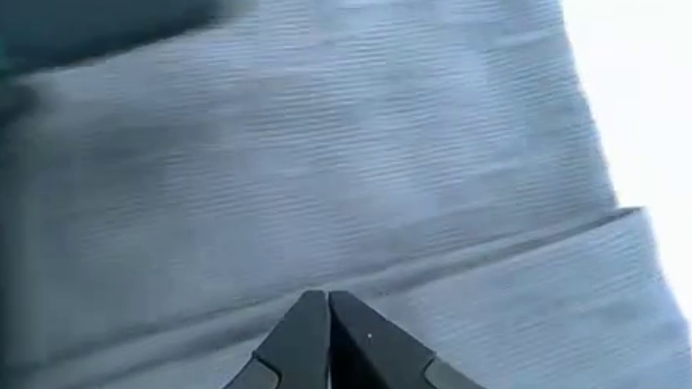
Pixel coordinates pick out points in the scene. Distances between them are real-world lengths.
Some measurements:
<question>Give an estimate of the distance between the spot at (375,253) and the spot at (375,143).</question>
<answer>3.5 cm.</answer>
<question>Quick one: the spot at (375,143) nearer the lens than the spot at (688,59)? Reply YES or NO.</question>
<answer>YES.</answer>
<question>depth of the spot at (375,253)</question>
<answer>15.9 cm.</answer>
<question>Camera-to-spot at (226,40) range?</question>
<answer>16.2 cm.</answer>
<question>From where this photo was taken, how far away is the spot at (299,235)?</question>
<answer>15.5 cm.</answer>
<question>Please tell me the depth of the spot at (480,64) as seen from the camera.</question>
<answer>18.2 cm.</answer>
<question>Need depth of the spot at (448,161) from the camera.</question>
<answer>17.2 cm.</answer>
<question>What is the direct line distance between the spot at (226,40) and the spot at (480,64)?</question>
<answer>8.5 cm.</answer>
